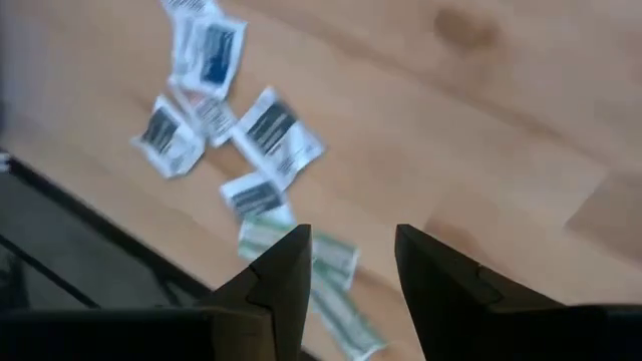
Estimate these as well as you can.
Lining the jaws up with the crinkled white packet at (215, 35) requires a translation of 84 mm to the left and 70 mm up.
The fingertips will meet the small white packet at (273, 138) after a gripper-frame move of 46 mm to the left, 4 mm up and 121 mm forward.
